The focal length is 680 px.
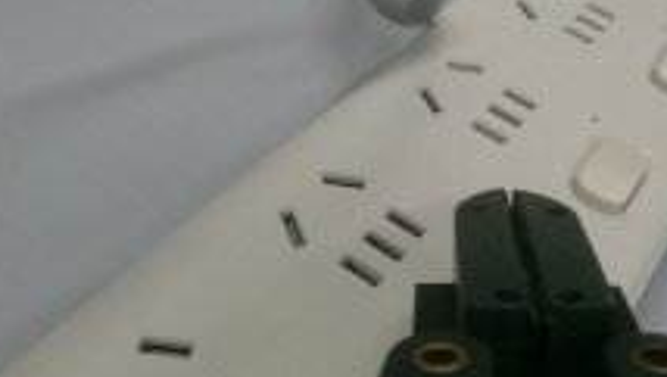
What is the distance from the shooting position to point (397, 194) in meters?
0.124

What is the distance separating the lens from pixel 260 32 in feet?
0.642

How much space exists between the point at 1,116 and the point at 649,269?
0.492ft

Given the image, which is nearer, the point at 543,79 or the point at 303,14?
the point at 543,79

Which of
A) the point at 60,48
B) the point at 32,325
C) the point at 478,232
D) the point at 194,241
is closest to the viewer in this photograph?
the point at 478,232

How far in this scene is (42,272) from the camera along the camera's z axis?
147mm

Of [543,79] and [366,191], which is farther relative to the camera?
[543,79]

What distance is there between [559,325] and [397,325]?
0.036m

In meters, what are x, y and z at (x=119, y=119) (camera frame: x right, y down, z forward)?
(-0.051, -0.016, 0.174)

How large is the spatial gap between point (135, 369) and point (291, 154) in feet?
0.155

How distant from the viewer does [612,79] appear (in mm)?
146

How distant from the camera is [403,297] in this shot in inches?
4.29

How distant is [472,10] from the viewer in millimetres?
160

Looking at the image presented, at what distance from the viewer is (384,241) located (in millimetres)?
117

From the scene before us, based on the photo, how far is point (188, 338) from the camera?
4.17 inches

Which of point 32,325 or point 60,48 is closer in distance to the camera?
point 32,325

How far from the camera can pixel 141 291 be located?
111mm

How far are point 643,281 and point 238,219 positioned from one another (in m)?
0.073

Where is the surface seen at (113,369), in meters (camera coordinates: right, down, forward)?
(-0.031, 0.026, 0.103)

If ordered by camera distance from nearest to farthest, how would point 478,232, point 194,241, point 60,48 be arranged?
1. point 478,232
2. point 194,241
3. point 60,48

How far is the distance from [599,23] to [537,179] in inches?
2.18

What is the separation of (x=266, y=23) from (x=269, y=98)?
0.030 m

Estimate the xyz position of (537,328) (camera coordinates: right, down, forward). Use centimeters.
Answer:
(2.4, 1.6, 7.6)
